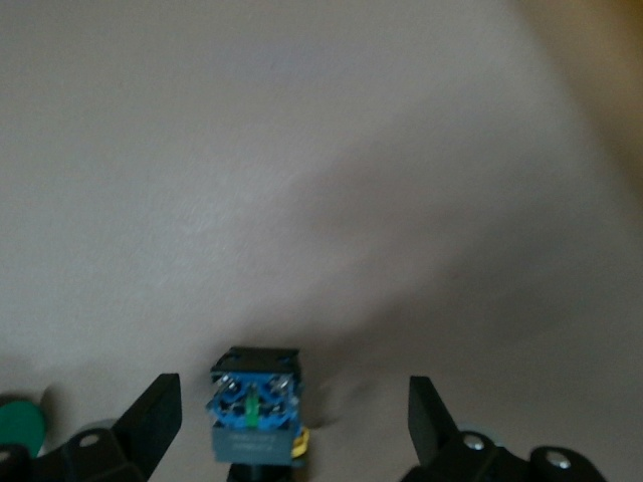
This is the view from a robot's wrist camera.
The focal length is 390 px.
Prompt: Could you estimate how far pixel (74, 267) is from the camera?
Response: Approximately 18.4 centimetres.

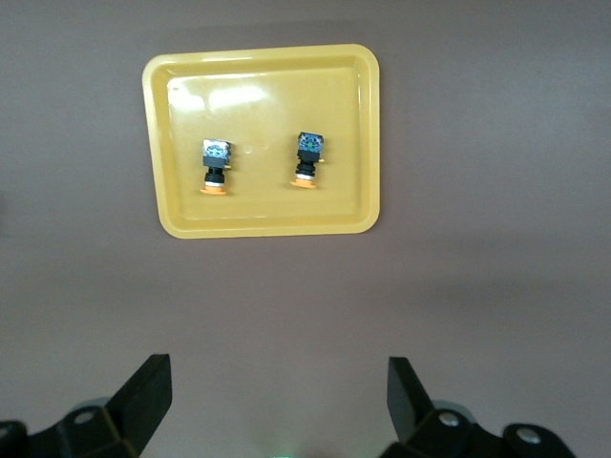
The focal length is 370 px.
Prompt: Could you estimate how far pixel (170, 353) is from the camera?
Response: Approximately 63.9 centimetres.

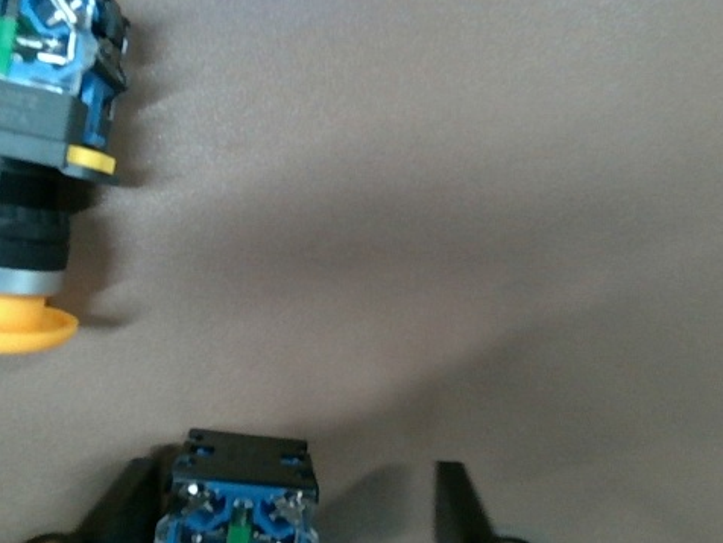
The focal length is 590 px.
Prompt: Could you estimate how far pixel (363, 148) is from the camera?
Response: Approximately 15.1 centimetres.

